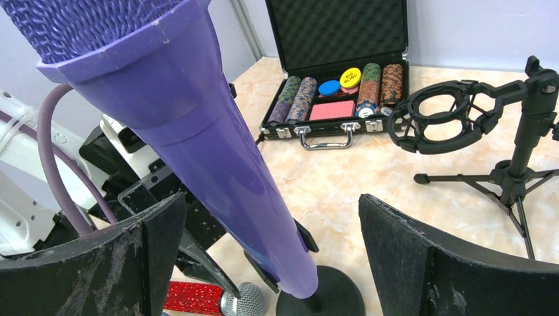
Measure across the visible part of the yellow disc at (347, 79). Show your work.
True span ≈ 4.9 cm
Opposite edges: (340, 83), (360, 73)
Span in the image = √((360 - 340)² + (83 - 73)²) = 22 px
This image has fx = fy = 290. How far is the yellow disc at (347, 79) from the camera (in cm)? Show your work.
Depth = focal length · true span / span in the image = 290 · 4.9 / 22 = 64.6 cm
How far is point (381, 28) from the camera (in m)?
0.62
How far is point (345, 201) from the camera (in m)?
0.46
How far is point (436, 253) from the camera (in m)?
0.08
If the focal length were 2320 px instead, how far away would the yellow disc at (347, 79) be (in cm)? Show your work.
Depth = focal length · true span / span in the image = 2320 · 4.9 / 22 = 516.7 cm
